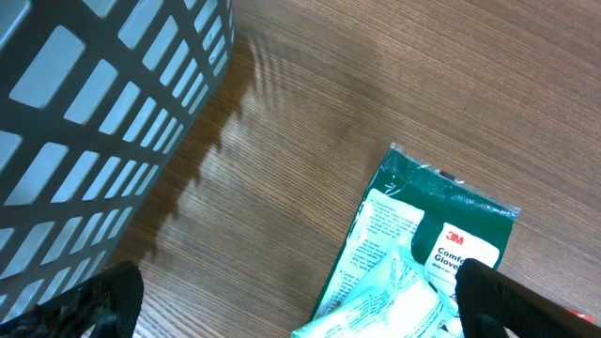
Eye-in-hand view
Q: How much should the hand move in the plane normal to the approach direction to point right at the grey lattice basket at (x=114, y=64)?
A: Left by 7.4 centimetres / up by 5.7 centimetres
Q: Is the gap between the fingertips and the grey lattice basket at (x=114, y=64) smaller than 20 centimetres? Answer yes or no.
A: Yes
